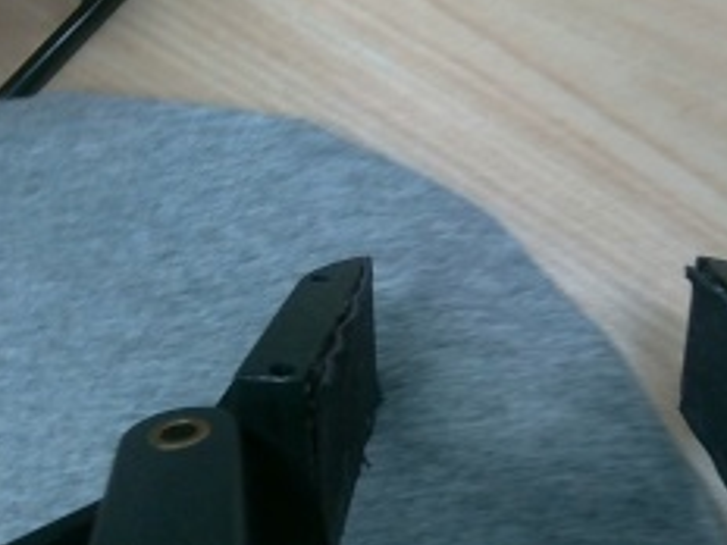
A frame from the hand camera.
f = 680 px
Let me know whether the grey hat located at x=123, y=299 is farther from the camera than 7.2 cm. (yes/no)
Yes
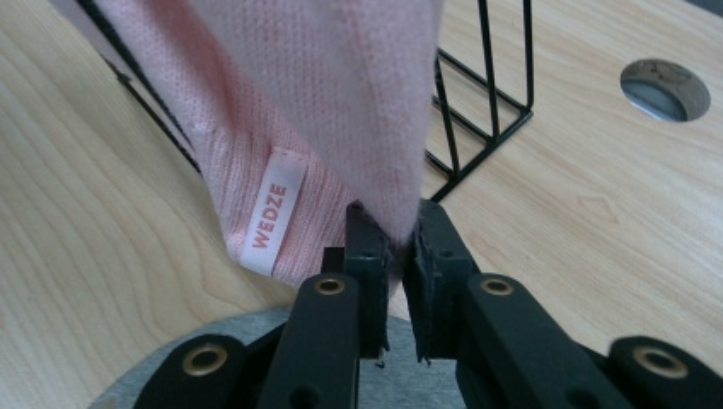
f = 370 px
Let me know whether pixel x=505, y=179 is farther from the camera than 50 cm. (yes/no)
No
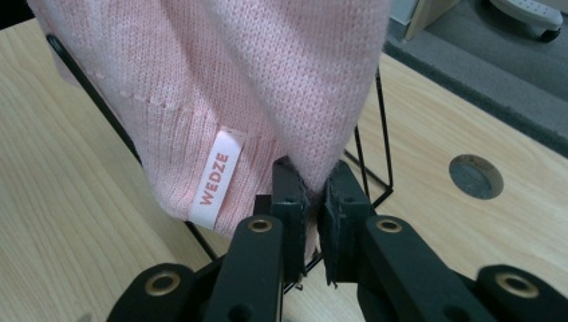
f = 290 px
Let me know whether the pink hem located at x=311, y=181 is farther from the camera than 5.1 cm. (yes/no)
Yes
